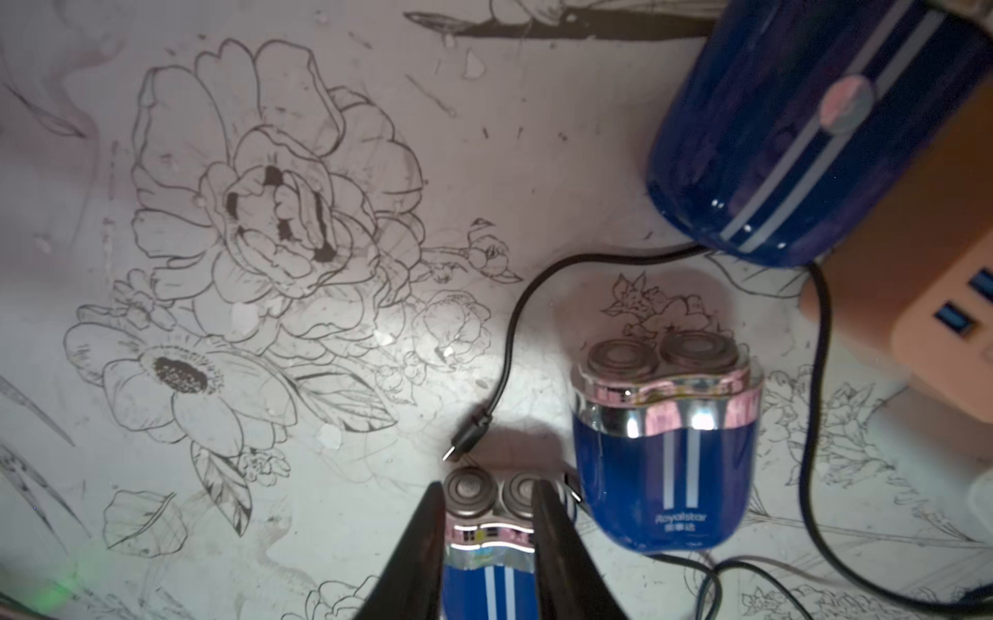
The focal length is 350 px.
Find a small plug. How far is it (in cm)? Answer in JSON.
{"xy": [474, 427], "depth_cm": 13.7}
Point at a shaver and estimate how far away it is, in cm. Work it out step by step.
Position in the image: (667, 409)
Edge pixels: (575, 446), (756, 438)
Size in the image = √((756 - 575)² + (446 - 438)²) = 181 px
Actual size ≈ 5.3 cm
Distance from the camera = focal length · actual size / size in the image = 350 · 5.3 / 181 = 10.2 cm
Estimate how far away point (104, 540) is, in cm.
18.2
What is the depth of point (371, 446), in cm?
15.1
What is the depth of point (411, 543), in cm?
7.3
